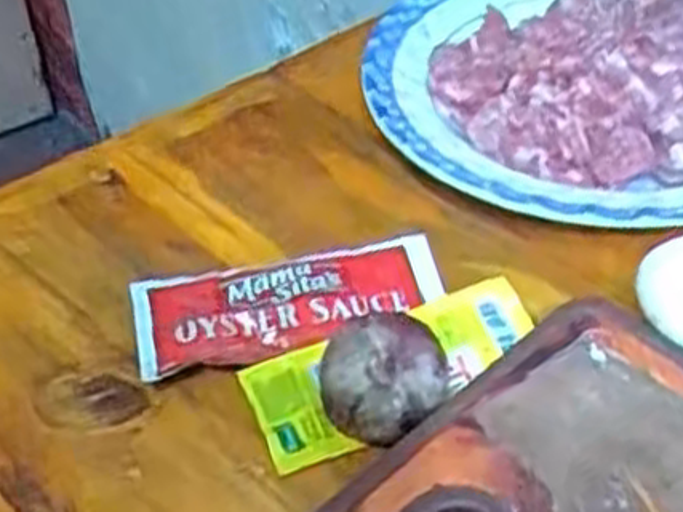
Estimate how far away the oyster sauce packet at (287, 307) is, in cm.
41.3
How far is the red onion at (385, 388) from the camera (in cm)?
36.3
